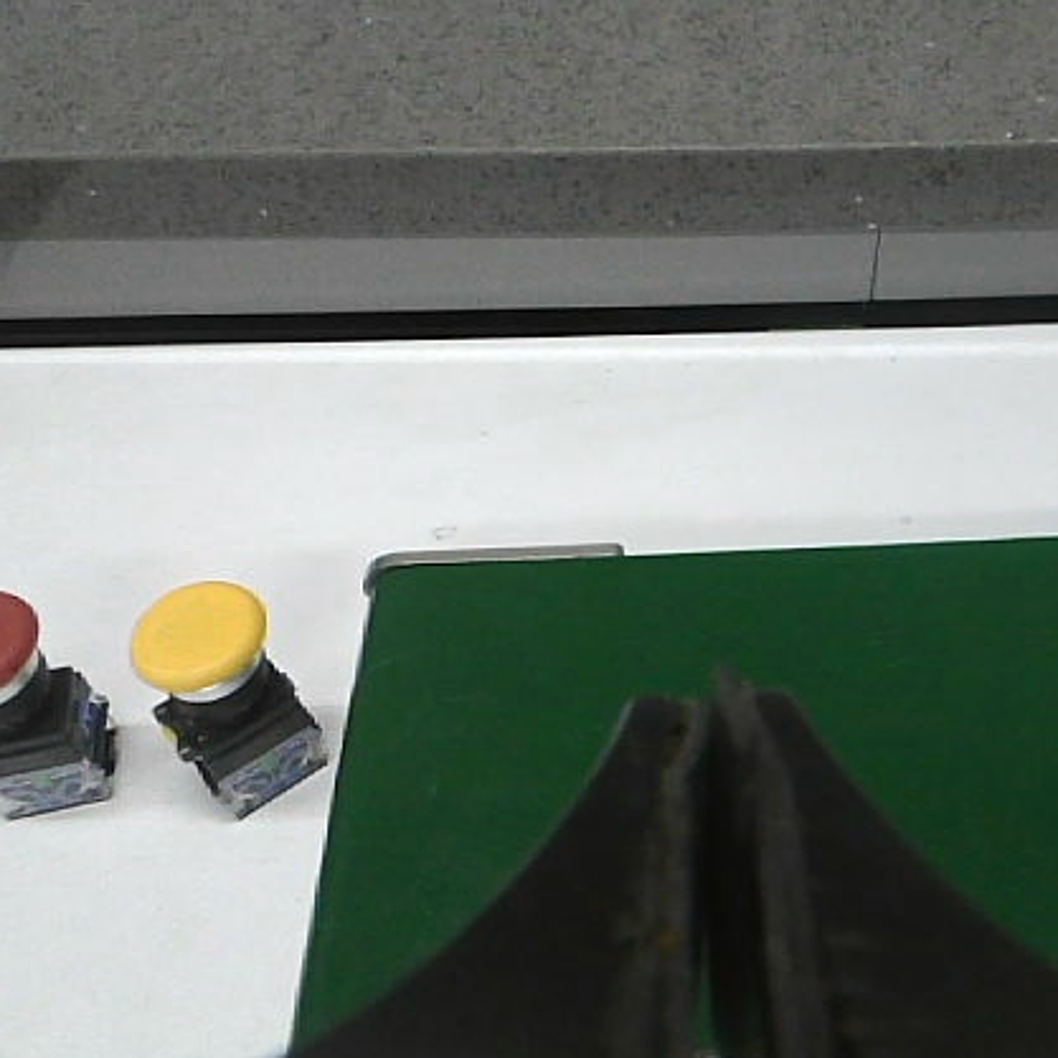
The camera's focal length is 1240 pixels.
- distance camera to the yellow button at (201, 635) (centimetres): 36.0
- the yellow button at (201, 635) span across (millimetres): 37
